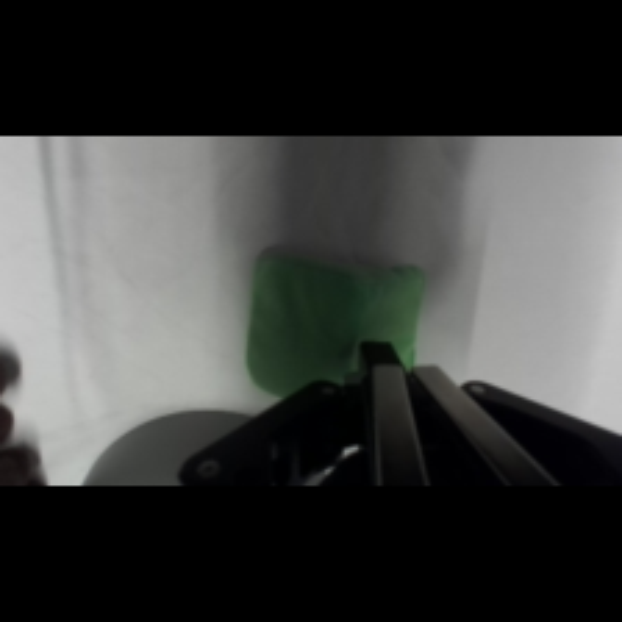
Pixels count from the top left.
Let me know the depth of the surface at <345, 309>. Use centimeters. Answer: ~16.0 cm
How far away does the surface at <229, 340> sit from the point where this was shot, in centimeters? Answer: ~19.6 cm
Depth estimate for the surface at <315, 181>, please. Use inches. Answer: ~7.1 in
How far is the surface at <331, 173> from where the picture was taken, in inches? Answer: ~7.1 in
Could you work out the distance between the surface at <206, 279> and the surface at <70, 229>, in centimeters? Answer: ~7.5 cm
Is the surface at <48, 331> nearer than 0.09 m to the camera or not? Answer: no
